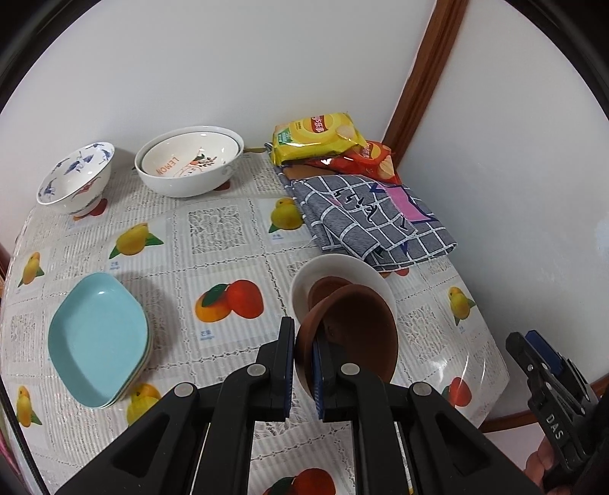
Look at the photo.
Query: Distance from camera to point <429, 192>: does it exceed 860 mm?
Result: no
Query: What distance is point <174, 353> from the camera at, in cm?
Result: It's 21.9 cm away.
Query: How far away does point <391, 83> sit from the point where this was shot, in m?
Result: Estimated at 0.433 m.
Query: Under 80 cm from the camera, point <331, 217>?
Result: yes
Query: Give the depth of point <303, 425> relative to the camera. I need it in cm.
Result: Estimated at 20.6 cm.
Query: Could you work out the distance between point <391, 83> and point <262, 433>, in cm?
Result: Just about 73.3 cm.
